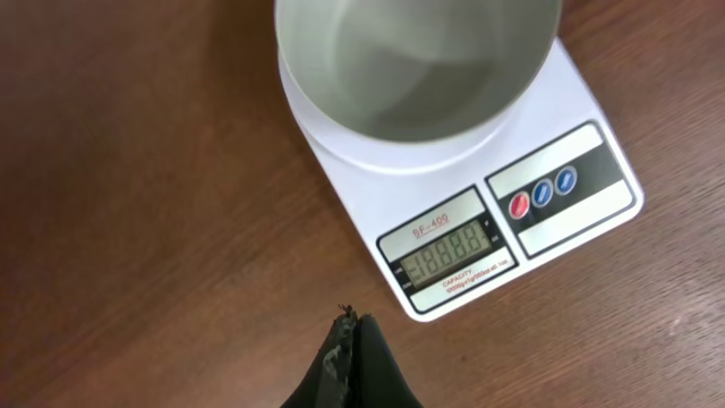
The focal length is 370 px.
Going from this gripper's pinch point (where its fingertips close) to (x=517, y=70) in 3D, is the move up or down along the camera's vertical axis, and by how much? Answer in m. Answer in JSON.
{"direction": "up", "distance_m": 0.093}

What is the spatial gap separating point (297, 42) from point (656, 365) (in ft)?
0.906

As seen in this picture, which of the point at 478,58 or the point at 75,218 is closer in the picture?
the point at 478,58

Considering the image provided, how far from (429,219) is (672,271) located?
149mm

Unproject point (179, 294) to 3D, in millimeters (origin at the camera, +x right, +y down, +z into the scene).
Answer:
(-135, 66, 268)

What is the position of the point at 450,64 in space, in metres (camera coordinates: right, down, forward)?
(0.046, -0.074, 0.194)

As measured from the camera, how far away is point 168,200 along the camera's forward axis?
268 mm

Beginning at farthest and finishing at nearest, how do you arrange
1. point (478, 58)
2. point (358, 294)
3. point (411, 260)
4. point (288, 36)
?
point (358, 294) > point (411, 260) > point (478, 58) > point (288, 36)

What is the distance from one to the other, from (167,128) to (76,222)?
105 mm

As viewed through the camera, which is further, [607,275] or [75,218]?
[75,218]

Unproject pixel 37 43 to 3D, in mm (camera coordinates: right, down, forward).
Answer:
(-252, -125, 283)

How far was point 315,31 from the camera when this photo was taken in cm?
19.0

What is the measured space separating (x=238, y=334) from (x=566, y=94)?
26.1 cm

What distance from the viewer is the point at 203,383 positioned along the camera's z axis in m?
0.267

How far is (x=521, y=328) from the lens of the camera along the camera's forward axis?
23.2cm

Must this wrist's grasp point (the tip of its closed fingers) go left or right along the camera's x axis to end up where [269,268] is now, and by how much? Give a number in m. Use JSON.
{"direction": "left", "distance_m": 0.065}

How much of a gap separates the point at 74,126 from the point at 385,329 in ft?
0.916

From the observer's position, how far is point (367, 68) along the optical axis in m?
0.201

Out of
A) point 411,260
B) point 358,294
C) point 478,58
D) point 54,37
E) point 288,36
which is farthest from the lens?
point 54,37

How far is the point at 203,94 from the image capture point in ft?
0.861

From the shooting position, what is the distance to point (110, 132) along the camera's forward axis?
0.275 m

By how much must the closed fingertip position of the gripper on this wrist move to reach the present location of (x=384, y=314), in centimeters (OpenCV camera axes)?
(1.5, 3.9, 15.0)

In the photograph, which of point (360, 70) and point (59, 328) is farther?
point (59, 328)

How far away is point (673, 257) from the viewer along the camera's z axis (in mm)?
218

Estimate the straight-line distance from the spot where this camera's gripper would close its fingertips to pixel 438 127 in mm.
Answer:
113

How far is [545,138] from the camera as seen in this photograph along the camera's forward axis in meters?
0.207

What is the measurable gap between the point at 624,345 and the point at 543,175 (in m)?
0.119
